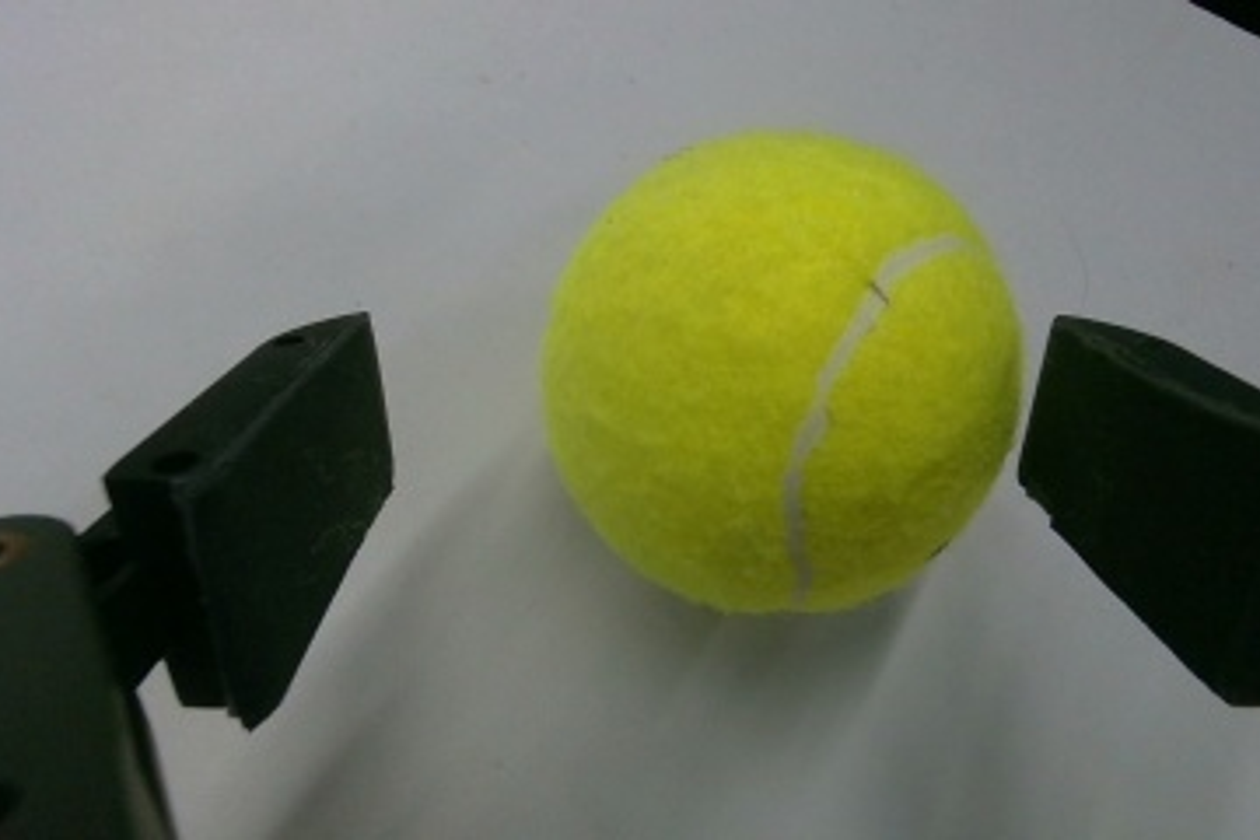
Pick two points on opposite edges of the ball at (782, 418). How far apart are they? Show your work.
True size ~ 6.0 cm
Opposite edges: (782, 134), (782, 610)
Apparent size = 610 - 134 = 476 px
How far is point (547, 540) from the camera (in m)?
0.13
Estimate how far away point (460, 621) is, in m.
0.12
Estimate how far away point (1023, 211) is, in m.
0.19
